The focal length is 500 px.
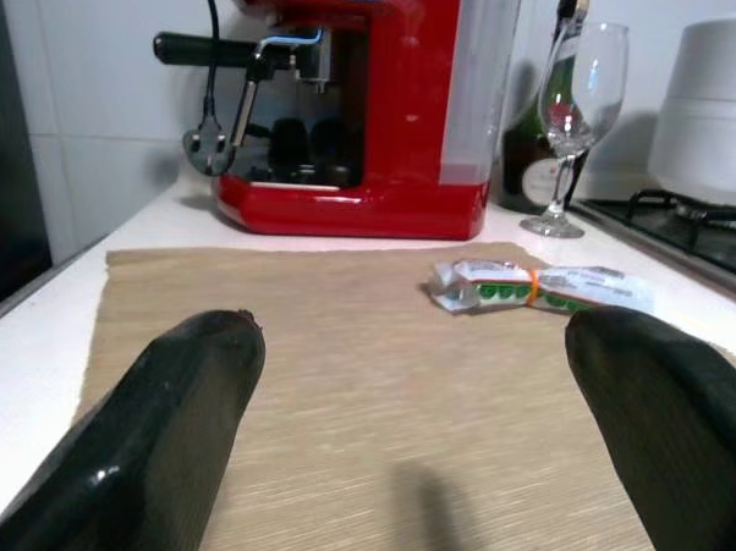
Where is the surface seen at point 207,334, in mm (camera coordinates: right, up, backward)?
(-26, -9, -80)

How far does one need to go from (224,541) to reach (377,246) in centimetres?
30.3

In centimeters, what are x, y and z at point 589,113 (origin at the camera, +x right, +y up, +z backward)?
(21.8, 15.9, -47.4)

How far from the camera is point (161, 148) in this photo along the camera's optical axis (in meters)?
0.612

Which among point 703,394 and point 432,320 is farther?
point 432,320

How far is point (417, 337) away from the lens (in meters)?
0.273

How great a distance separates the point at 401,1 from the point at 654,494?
1.268ft

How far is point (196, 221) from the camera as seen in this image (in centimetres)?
45.5

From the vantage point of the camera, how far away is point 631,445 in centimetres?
8.0

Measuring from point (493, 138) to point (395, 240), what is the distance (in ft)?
0.426

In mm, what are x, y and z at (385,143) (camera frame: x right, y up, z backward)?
(16, 112, -417)

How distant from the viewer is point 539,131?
21.09 inches

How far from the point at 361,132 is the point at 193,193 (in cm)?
21.5

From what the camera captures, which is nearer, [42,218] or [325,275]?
[325,275]

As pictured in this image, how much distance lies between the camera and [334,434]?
0.193 metres

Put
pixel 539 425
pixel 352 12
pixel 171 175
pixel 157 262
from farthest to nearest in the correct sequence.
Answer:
pixel 171 175
pixel 352 12
pixel 157 262
pixel 539 425

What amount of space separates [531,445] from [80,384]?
191mm

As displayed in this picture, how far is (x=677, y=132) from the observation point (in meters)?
0.497

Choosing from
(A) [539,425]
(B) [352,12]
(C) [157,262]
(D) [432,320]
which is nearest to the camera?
(A) [539,425]

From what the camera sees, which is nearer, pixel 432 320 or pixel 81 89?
pixel 432 320

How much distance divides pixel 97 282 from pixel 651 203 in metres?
0.589

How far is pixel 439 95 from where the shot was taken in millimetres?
405

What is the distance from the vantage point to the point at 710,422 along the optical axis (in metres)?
0.061
